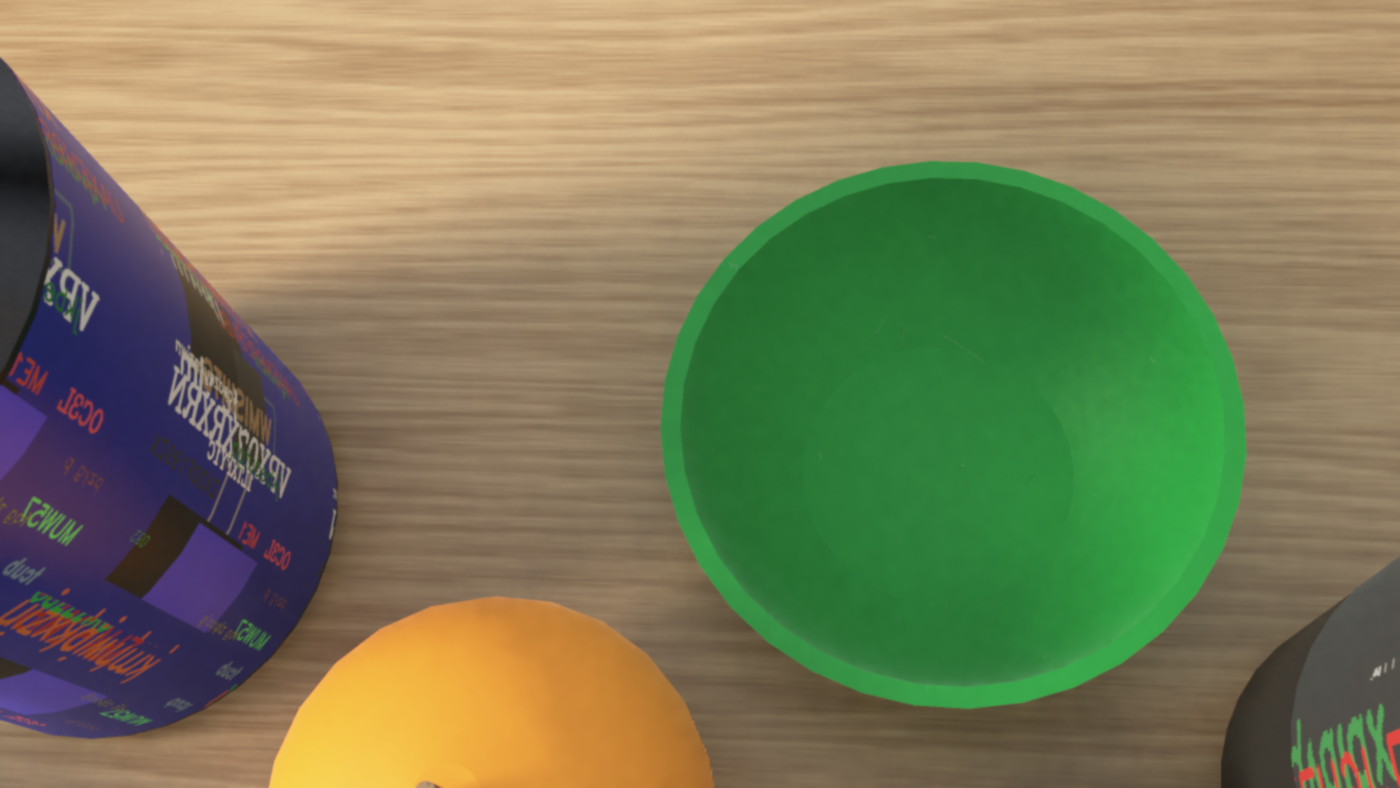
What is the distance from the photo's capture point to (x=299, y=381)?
0.267 metres

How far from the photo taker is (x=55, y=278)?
0.167 m

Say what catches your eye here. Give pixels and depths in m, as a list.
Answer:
- bowl (953, 434): 0.256 m

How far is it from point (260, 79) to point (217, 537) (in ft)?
0.375

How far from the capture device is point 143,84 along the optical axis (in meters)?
0.298

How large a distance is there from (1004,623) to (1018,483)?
0.96 inches

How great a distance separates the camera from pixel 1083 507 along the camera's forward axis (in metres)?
0.248

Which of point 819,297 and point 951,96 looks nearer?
point 819,297

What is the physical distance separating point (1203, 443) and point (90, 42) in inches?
8.69

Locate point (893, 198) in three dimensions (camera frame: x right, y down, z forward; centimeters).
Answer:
(3.1, -3.1, 24.6)

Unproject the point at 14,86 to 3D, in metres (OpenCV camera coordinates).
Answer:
(-0.076, -0.034, 0.172)

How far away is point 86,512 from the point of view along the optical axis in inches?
7.28

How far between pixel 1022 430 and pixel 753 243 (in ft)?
0.182

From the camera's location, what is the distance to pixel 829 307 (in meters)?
0.257

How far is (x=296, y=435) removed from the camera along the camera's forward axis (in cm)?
24.2

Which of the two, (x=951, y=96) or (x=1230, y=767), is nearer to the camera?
(x=1230, y=767)

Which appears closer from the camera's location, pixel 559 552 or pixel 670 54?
pixel 559 552

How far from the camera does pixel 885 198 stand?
0.806 feet
